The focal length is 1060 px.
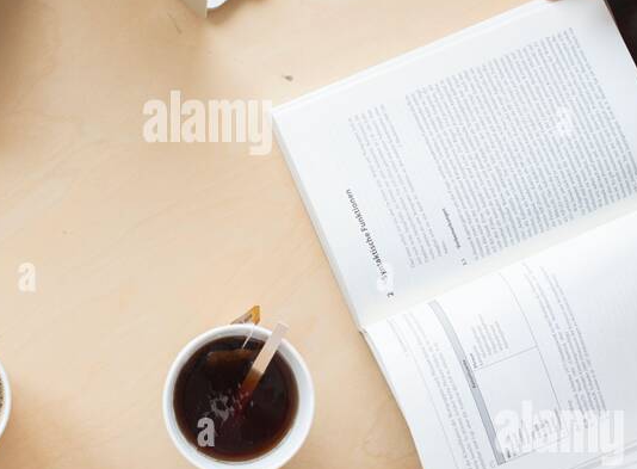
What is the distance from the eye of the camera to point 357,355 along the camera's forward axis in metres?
0.89

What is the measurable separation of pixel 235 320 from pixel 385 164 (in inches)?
7.1

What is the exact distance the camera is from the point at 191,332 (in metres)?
0.88

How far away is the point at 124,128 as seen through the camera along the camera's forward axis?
879 mm

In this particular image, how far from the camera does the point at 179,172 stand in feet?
2.90

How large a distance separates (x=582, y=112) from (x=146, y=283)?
391mm

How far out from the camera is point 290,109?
880 millimetres

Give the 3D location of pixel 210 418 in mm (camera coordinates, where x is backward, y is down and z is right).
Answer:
(-857, 148, -88)

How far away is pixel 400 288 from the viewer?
89 cm

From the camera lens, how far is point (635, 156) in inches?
35.9

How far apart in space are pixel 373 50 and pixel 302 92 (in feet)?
0.23

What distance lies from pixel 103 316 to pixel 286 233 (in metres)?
0.17

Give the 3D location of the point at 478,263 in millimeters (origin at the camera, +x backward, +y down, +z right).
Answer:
(-897, 23, 131)

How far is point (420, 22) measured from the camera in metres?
0.91

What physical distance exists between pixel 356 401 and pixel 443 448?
80 millimetres

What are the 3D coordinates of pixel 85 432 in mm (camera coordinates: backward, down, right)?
(-864, 163, -192)

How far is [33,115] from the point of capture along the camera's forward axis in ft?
2.85

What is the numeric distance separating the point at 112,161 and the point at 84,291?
11cm
